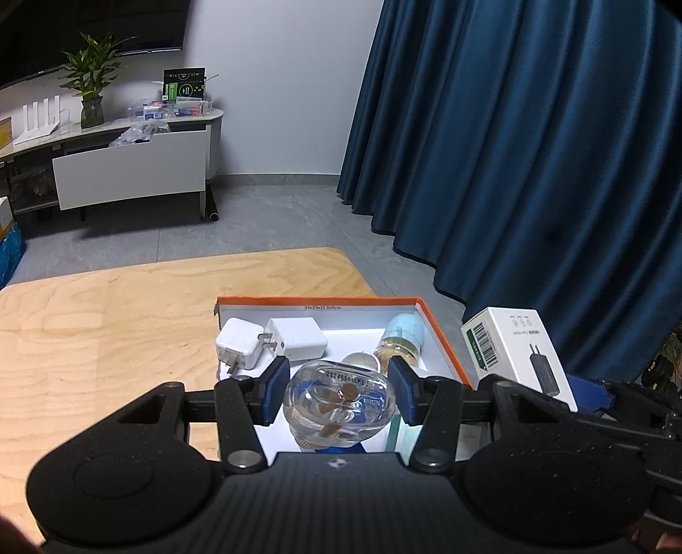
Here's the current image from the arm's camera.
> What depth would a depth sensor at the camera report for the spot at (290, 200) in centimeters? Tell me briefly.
Close to 160.7 cm.
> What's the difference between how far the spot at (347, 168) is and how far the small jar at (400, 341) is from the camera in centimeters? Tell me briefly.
The spot at (347, 168) sits 129.7 cm further back.
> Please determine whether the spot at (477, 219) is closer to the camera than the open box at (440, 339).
No
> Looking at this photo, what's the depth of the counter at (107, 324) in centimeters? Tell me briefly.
30.5 cm from the camera.
